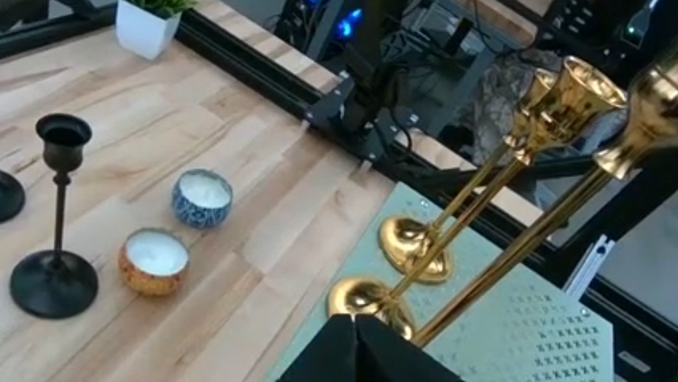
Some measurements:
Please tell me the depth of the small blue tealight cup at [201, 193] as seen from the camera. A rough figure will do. 0.56 m
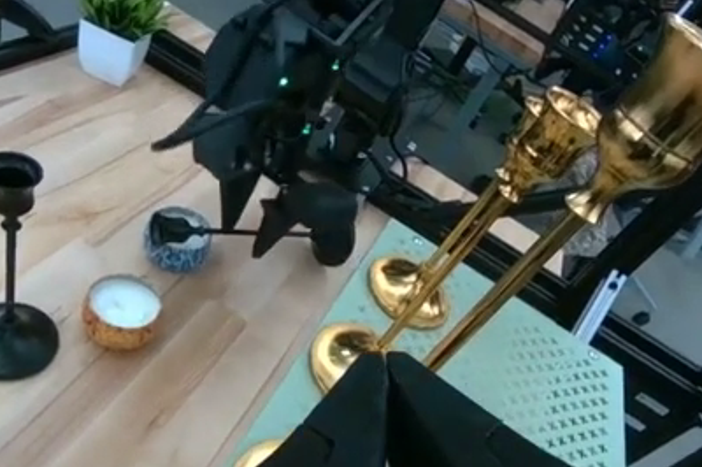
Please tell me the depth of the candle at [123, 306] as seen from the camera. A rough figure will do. 0.48 m
